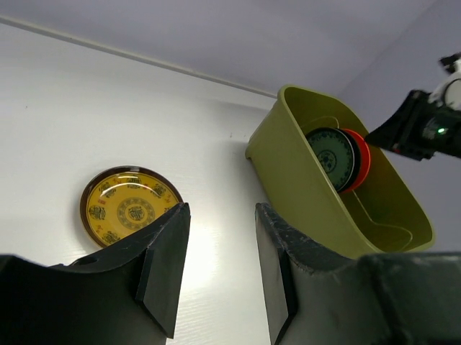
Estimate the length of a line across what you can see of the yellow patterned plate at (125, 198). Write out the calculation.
Actual size ≈ 13.8 cm
Edges: (83, 224), (161, 175)
Size in pixels = √((161 - 83)² + (224 - 175)²) = 92 px
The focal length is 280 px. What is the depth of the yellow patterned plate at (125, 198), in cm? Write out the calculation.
Distance from the camera = focal length × actual size / size in pixels = 280 × 13.8 / 92 = 42.0 cm
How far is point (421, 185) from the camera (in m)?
0.778
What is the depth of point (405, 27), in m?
0.812
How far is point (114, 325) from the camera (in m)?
0.063
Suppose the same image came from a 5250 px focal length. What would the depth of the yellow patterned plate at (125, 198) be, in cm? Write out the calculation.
Distance from the camera = focal length × actual size / size in pixels = 5250 × 13.8 / 92 = 787.5 cm
